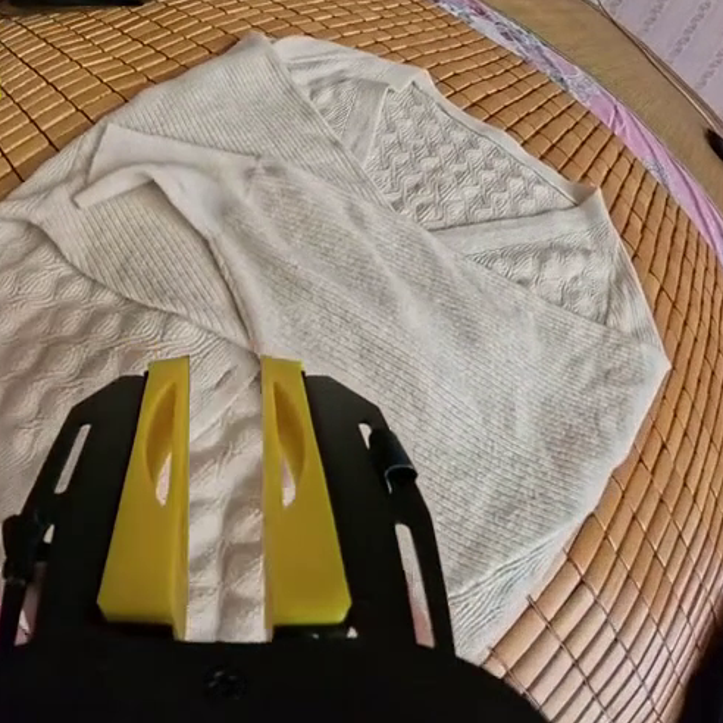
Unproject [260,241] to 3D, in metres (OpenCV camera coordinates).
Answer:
(-0.063, -0.078, 0.256)

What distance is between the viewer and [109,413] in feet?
0.27

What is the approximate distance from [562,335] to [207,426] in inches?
10.64

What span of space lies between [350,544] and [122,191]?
0.27 meters

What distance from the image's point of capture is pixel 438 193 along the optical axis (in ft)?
1.10

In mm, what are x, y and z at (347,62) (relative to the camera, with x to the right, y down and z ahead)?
(6, -303, 365)

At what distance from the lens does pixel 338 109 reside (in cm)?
33.8

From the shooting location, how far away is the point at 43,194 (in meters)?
0.22

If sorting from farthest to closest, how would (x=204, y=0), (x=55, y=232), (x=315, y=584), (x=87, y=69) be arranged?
(x=204, y=0), (x=87, y=69), (x=55, y=232), (x=315, y=584)

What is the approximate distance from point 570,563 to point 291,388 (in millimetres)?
262

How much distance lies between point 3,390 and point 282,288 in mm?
180

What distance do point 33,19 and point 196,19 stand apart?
0.23m

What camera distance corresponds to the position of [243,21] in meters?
0.37

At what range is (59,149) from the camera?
0.804ft

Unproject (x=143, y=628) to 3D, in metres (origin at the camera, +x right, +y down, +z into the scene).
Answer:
(-0.030, 0.042, 0.049)

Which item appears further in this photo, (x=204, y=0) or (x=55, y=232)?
(x=204, y=0)

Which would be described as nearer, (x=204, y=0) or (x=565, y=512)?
(x=565, y=512)

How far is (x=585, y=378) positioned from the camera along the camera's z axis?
0.31 meters

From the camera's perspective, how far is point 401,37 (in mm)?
448

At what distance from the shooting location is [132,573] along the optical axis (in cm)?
5.4

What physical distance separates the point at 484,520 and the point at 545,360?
0.13 metres

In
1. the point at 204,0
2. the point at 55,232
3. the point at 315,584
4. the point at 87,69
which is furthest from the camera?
the point at 204,0
